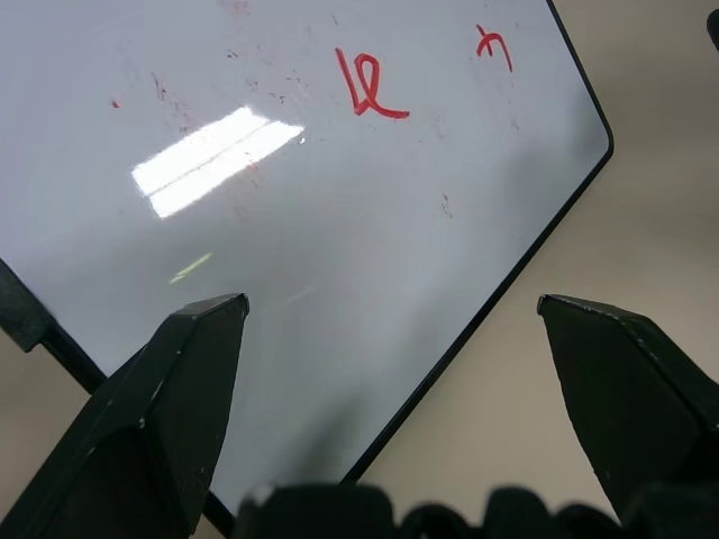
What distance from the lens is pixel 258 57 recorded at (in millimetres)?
143

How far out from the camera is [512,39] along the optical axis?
0.719 ft

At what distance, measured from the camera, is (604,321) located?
0.08 meters

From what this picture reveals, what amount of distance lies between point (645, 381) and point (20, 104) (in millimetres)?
144

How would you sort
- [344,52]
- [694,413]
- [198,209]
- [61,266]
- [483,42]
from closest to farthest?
[694,413]
[61,266]
[198,209]
[344,52]
[483,42]

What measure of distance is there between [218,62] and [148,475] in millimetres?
120

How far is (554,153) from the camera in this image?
22.6 cm

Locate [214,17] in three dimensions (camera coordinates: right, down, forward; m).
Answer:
(-0.045, -0.079, 0.136)

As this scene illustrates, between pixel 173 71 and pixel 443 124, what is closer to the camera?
pixel 173 71

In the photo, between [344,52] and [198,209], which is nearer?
[198,209]

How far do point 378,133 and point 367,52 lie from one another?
32 mm

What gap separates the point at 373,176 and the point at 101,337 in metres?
0.10

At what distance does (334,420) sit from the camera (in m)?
0.14

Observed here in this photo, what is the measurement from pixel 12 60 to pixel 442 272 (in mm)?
145

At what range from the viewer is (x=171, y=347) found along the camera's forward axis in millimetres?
70

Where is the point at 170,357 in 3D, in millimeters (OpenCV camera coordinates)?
(-29, 13, 68)

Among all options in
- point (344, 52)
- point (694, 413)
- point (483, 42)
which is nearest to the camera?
point (694, 413)

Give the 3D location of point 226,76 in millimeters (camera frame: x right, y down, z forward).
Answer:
(-41, -61, 136)

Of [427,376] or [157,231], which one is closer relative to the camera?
[157,231]

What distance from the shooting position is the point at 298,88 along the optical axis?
0.492ft

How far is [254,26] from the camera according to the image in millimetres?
144

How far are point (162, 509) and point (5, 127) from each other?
96 mm

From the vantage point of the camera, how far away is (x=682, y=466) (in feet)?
0.20
